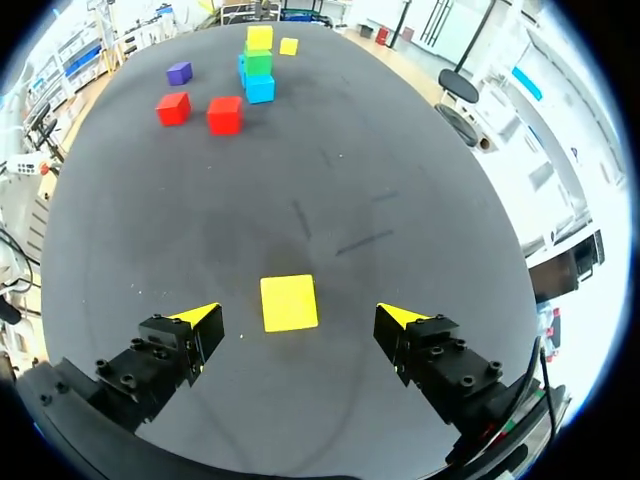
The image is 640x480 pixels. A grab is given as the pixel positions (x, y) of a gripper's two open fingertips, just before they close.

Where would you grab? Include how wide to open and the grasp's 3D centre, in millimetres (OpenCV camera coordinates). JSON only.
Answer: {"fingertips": [[203, 123], [251, 120]], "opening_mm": 53, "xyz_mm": [-84, -118, 189]}

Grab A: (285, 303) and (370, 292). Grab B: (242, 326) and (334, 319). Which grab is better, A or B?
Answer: B

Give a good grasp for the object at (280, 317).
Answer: [[246, 305], [325, 303]]

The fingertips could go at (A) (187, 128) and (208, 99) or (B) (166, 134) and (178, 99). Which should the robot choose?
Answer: B

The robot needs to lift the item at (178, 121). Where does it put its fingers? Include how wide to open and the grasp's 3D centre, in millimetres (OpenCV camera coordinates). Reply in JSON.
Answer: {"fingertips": [[156, 130], [194, 100]], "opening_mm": 63, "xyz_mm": [-156, -142, 187]}

